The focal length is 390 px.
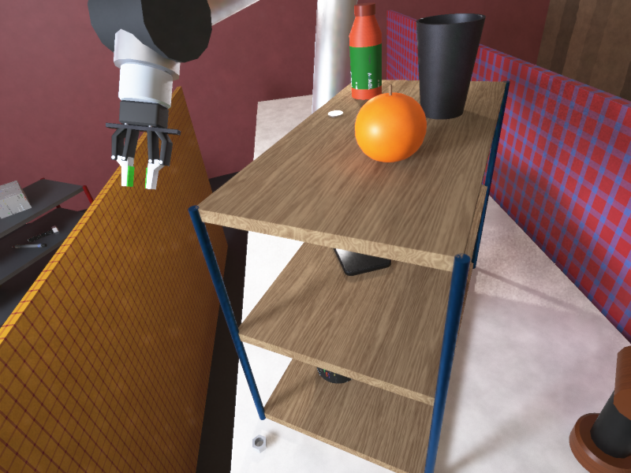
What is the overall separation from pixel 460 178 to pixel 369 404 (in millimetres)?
377

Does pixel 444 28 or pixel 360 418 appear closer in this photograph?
pixel 444 28

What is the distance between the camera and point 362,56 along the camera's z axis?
565mm

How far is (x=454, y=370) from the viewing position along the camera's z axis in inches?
24.78

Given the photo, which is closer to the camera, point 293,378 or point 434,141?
point 434,141

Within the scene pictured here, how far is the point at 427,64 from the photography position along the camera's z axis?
0.468 metres

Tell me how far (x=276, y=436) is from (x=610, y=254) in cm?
63.3

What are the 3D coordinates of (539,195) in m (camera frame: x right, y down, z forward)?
(0.489, -0.090, 0.848)

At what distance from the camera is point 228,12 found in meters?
0.579

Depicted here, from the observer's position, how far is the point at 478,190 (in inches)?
13.88

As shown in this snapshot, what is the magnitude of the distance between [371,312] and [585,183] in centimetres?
51.1

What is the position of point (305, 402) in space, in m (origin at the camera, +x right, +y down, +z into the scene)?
(-0.015, 0.255, 0.595)

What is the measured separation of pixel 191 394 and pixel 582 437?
1281 millimetres

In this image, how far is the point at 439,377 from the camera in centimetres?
35.9

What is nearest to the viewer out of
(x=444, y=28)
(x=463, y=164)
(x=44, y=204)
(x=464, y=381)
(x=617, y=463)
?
(x=463, y=164)

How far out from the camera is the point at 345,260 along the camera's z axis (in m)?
0.563

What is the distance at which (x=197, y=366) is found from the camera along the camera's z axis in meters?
1.555
